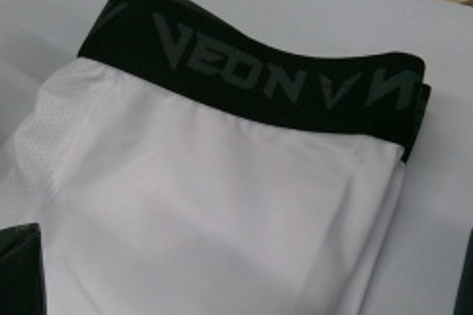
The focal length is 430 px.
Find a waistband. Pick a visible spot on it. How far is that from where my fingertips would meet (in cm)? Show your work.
Where the fingertips would meet: at (240, 230), depth ≈ 11.2 cm
Waistband: at (157, 36), depth ≈ 17.9 cm
Forward = object depth - fingertip depth = 17.9 - 11.2 = 6.7 cm
Right of the fingertips ≈ -3.0 cm
Down from the fingertips ≈ -7.8 cm
Distance = sqrt(forward^2 + right^2 + down^2) = sqrt(6.7^2 + (-3.0)^2 + (-7.8)^2) = 10.7 cm
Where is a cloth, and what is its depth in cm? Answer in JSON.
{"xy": [200, 165], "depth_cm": 18.3}
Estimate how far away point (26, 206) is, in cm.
20.9
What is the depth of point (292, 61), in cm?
17.7
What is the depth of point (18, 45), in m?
0.282
